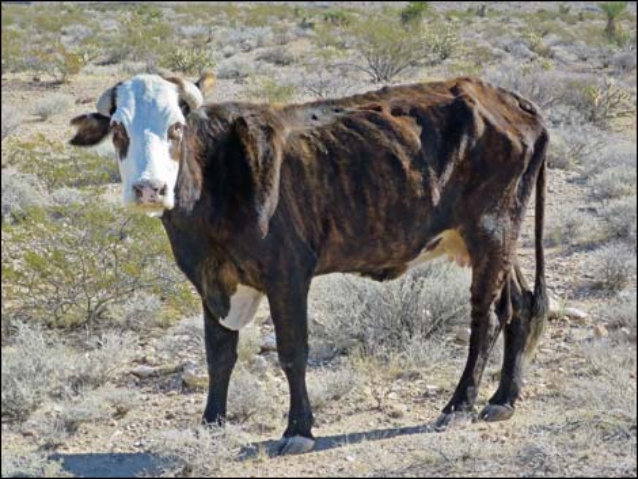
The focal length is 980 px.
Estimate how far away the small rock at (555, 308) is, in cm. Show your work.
Edges: (553, 295), (553, 318)
True span ≈ 20.1 cm
Apparent span = 318 − 295 = 23 px
Depth = focal length × true span ÷ apparent span = 980 × 20.1 ÷ 23 = 856.4 cm
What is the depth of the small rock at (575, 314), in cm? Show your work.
Edges: (563, 310), (588, 316)
True span ≈ 21.9 cm
Apparent span = √((588 − 563)² + (316 − 310)²) = 26 px
Depth = focal length × true span ÷ apparent span = 980 × 21.9 ÷ 26 = 825.5 cm
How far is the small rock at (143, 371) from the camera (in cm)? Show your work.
Edges: (131, 369), (157, 373)
True span ≈ 19.9 cm
Apparent span = √((157 − 131)² + (373 − 369)²) = 26 px
Depth = focal length × true span ÷ apparent span = 980 × 19.9 ÷ 26 = 750.1 cm
